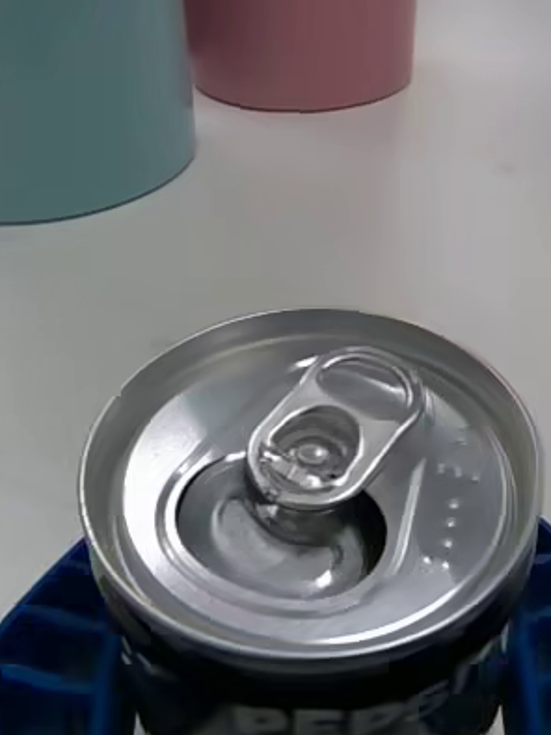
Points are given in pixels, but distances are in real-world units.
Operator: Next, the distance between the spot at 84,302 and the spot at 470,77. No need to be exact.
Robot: ~32 cm
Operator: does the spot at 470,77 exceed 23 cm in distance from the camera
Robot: yep
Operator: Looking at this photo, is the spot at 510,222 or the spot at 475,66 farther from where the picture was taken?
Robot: The spot at 475,66 is more distant.
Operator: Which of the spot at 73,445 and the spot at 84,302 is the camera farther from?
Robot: The spot at 84,302 is the more distant one.
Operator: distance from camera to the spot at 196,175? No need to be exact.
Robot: Maybe 37 cm.
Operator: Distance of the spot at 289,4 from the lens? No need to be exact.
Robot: The spot at 289,4 sits about 39 cm away.
